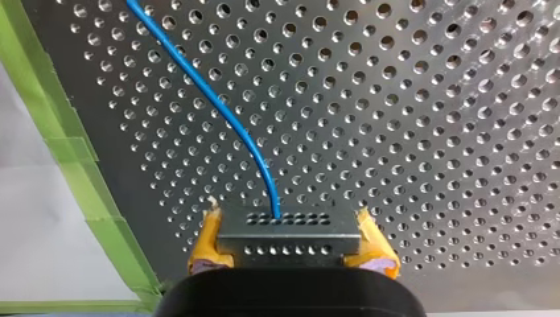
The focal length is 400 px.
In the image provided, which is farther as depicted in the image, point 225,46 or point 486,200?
point 486,200

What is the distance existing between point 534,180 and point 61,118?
376 millimetres

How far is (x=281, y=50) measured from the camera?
0.890 ft

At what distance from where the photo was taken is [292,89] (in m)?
0.286

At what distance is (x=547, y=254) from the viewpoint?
338mm

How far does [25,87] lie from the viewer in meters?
0.318

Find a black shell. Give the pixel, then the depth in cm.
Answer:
[291, 297], 8.2 cm

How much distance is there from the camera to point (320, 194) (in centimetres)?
33.7

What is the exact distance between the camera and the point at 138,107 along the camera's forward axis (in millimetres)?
313

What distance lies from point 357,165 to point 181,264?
21.8cm

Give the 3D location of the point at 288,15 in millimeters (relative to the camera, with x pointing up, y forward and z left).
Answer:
(100, 257, -4)

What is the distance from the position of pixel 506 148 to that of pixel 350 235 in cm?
22.2

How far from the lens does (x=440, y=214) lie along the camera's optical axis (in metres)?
0.334

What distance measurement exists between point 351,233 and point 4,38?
31.0 centimetres

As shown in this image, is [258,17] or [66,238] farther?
[66,238]

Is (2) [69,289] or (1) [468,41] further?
(2) [69,289]

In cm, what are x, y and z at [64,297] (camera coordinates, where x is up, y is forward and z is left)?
(-15.9, 49.4, 26.9)

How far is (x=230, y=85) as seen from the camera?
11.56 inches
